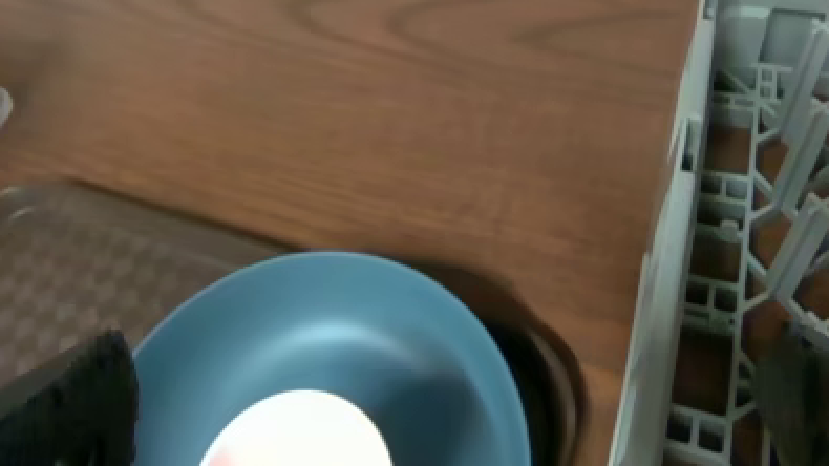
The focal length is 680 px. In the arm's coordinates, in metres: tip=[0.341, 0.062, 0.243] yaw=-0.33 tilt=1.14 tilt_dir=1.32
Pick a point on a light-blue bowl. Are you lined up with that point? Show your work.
Light-blue bowl: pixel (330, 322)
Spot straight below the gripper: below the image
Error right in the image ~ -0.095 m
Error up in the image ~ 0.121 m
Image right, in the arm's axes = (cos(yaw), sin(yaw)) = (cos(-0.33), sin(-0.33)) = (0.946, -0.324)
Image up, in the arm's axes = (-sin(yaw), cos(yaw)) = (0.324, 0.946)
Move = error right * image right + error up * image up = -0.095 * (0.946, -0.324) + 0.121 * (0.324, 0.946) = (-0.051, 0.145) m
New position = tip + move = (0.341, 0.062) + (-0.051, 0.145) = (0.290, 0.207) m
Distance to move = sqrt((-0.051)**2 + 0.145**2) = 0.154 m
Lined up (within 0.02 m)? 0.154 >= 0.02, so no
